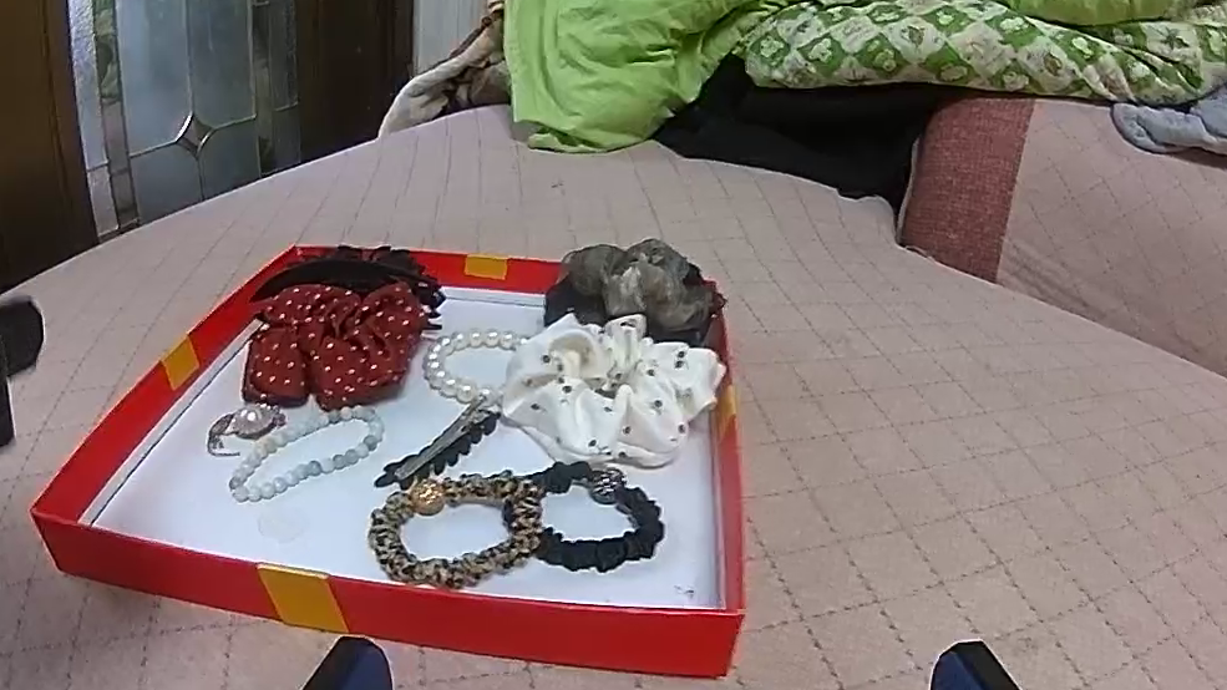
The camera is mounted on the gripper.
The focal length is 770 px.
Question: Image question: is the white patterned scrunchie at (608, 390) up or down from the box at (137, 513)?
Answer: Up.

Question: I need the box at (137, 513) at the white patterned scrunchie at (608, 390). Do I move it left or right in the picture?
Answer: Right.

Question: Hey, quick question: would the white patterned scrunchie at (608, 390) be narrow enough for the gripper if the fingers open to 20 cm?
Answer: Yep.

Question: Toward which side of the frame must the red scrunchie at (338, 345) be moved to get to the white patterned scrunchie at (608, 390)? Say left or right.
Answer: Right.

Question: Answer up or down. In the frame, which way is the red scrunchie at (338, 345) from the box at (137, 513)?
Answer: Up.

